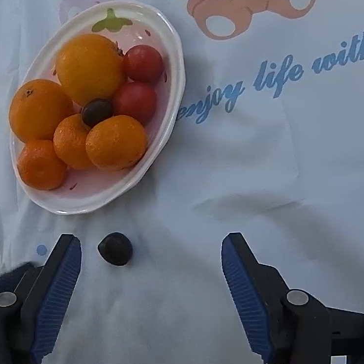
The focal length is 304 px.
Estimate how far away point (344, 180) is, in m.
0.143
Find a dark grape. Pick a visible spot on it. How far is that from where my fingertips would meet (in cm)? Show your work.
Where the fingertips would meet: at (153, 246), depth ≈ 12.9 cm
Dark grape: at (115, 249), depth ≈ 21.0 cm
Forward = object depth - fingertip depth = 21.0 - 12.9 = 8.1 cm
Right of the fingertips ≈ -2.7 cm
Down from the fingertips ≈ 2.5 cm
Total distance = √(forward² + right² + down²) = √(8.1² + (-2.7)² + 2.5²) = 8.9 cm
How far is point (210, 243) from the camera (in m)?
0.181
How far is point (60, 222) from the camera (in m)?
0.259
